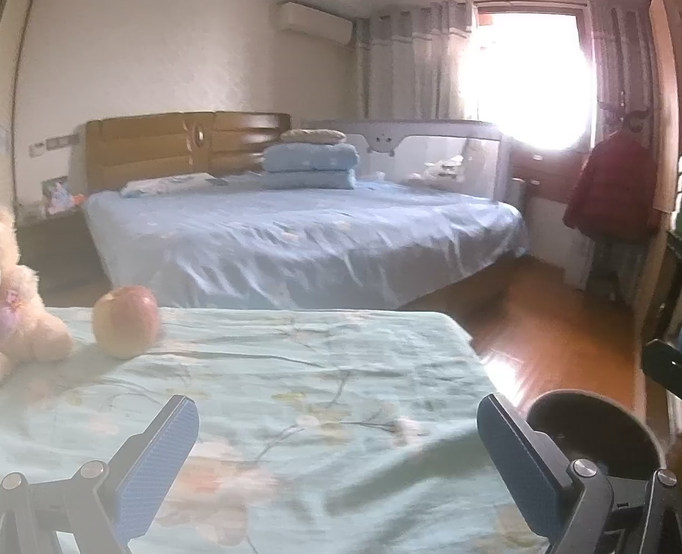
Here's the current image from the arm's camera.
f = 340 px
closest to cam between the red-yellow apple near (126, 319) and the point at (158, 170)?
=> The red-yellow apple near (126, 319) is nearer the lens.
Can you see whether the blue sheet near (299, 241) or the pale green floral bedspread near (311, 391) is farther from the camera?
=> My answer is the blue sheet.
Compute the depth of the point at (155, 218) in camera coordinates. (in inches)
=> I'd estimate 34.4 inches.
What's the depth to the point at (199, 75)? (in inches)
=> Maybe 85.0 inches.
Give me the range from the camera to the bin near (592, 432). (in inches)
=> 12.7 inches or so.
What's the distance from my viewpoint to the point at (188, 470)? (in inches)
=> About 8.6 inches from the camera.
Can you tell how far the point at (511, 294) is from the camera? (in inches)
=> It's about 71.5 inches away.
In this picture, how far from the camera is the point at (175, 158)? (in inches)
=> Roughly 85.0 inches from the viewpoint.
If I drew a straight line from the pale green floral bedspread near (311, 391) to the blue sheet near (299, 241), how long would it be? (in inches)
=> Looks like 16.7 inches.
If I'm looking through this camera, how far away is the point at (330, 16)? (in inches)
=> 101.7 inches, roughly.
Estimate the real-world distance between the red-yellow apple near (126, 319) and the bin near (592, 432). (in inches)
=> I'd say 23.6 inches.
